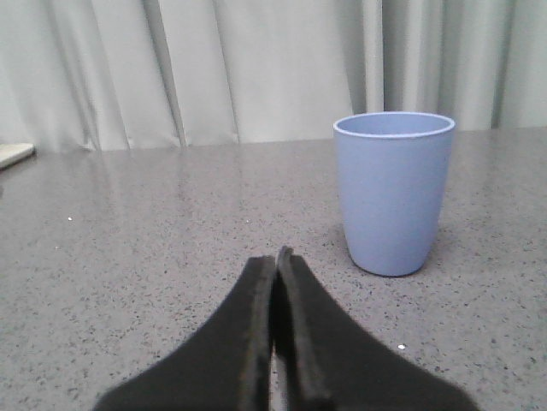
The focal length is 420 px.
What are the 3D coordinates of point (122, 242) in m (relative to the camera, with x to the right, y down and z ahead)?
(-0.135, 0.050, 0.376)

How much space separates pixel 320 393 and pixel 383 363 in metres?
0.014

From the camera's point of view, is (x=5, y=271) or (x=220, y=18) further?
(x=220, y=18)

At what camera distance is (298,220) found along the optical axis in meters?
0.395

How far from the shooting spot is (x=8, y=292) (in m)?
0.310

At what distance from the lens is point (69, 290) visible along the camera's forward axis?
0.307 metres

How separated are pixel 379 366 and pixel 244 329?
25 mm

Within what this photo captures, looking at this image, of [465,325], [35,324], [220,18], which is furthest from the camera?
[220,18]

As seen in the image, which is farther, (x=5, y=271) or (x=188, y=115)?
(x=188, y=115)

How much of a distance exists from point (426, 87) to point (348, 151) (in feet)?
1.508

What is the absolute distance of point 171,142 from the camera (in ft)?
2.273

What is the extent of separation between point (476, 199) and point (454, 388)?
1.298ft

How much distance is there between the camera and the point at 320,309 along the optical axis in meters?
0.087

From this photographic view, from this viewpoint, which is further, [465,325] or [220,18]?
[220,18]

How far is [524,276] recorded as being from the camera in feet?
0.947

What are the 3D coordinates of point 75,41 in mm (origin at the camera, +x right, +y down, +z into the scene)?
(-293, -213, 623)

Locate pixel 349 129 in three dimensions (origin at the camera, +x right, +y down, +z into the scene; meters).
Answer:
(0.055, -0.042, 0.310)

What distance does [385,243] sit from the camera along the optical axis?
284 millimetres

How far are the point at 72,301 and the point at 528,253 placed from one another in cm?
33.2

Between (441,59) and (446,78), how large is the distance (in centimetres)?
3.1

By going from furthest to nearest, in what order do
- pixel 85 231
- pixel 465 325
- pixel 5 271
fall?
pixel 85 231
pixel 5 271
pixel 465 325

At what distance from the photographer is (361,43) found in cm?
63.3

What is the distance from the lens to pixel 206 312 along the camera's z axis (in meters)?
0.272
